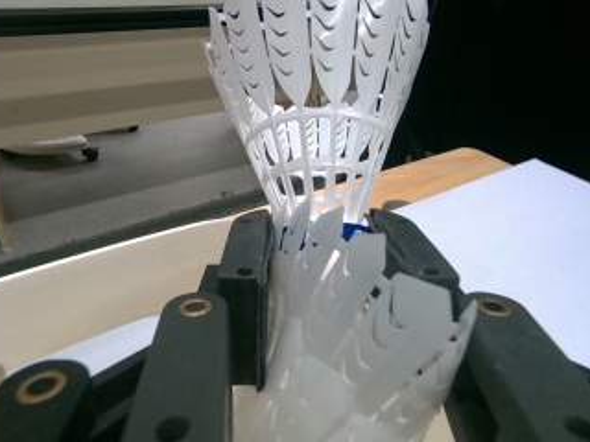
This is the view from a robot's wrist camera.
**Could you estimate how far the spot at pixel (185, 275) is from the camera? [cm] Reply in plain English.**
Measured from the camera, the spot at pixel (185, 275) is 15.3 centimeters away.

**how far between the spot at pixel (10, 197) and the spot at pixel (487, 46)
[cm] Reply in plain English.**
The distance of the spot at pixel (10, 197) from the spot at pixel (487, 46) is about 172.6 centimeters.

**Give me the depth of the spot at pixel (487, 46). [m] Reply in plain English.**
Relative to the camera, the spot at pixel (487, 46) sits at a depth of 1.307 meters.

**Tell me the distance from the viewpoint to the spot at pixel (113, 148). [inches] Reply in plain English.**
Measured from the camera, the spot at pixel (113, 148) is 69.9 inches away.

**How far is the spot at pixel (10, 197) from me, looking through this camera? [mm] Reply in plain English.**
From the viewpoint of this photo, the spot at pixel (10, 197) is 1401 millimeters away.

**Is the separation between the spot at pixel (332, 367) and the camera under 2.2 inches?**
no

